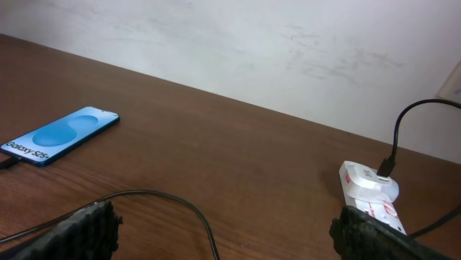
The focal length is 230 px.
In this picture, the white adapter near [370, 190] is left of the gripper or right?

right

Is the phone near [42, 145] on the left or right of the gripper as seen in the photo?

left

How far is the white adapter near [370, 190] beyond where the jaws currently end, along the gripper axis in millimetres?

193 millimetres

